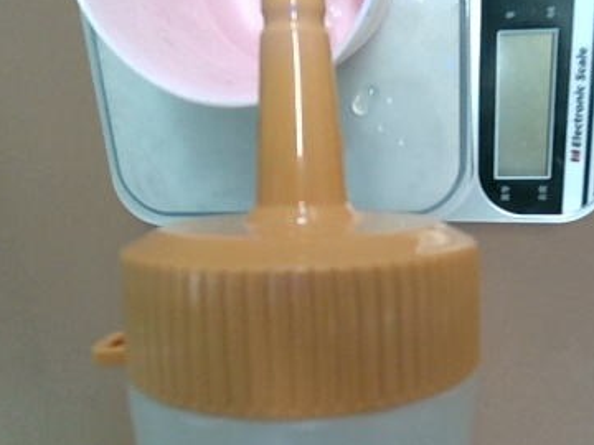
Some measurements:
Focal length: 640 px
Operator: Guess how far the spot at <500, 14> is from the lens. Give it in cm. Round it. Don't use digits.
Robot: Twenty-three centimetres.
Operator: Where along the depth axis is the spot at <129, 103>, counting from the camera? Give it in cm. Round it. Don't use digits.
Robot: Twenty-six centimetres.
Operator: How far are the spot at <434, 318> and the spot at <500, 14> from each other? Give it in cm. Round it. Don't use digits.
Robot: Eleven centimetres.
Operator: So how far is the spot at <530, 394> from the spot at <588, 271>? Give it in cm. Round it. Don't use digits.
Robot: Seven centimetres.
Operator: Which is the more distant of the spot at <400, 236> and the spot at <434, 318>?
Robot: The spot at <434, 318>.
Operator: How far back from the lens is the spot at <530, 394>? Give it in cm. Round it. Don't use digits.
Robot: Twenty-nine centimetres.
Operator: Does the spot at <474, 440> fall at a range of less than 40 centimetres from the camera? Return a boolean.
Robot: True
